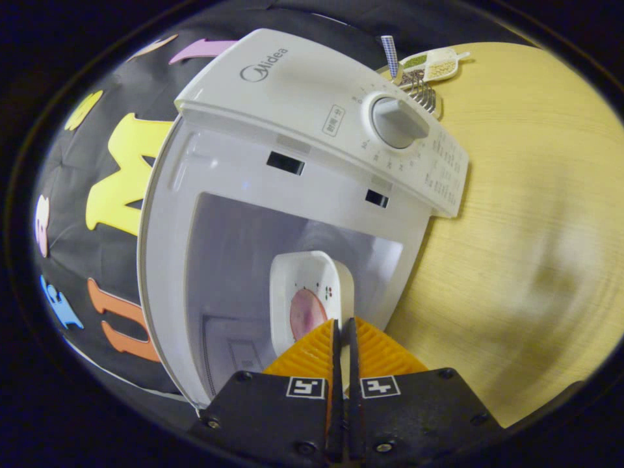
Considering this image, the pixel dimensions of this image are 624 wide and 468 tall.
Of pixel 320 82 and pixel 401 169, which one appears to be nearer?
pixel 320 82

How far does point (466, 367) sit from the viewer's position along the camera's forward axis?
0.114 meters

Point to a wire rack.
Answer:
(419, 91)

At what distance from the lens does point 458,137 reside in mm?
176

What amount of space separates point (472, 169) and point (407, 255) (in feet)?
0.420

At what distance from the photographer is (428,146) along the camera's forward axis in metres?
0.123

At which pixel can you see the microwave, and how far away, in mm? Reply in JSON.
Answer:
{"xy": [309, 97], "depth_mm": 84}

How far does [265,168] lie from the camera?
0.121 metres

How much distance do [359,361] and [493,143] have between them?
24.7 centimetres

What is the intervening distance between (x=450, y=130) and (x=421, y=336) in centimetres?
27.8

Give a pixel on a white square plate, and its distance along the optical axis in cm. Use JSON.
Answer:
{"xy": [309, 276], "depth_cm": 17.6}

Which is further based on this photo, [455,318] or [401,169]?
[455,318]

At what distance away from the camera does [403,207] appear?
0.573ft

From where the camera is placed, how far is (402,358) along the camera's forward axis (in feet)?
0.257

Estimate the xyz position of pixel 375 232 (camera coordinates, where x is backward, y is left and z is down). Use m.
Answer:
(-0.171, -0.053, -0.002)

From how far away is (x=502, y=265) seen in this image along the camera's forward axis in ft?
0.393

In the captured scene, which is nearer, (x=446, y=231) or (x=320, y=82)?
(x=320, y=82)

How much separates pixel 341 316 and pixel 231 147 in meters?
0.140

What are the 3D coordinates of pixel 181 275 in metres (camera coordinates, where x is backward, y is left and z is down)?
(-0.110, 0.083, 0.028)

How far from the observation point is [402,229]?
0.596 ft
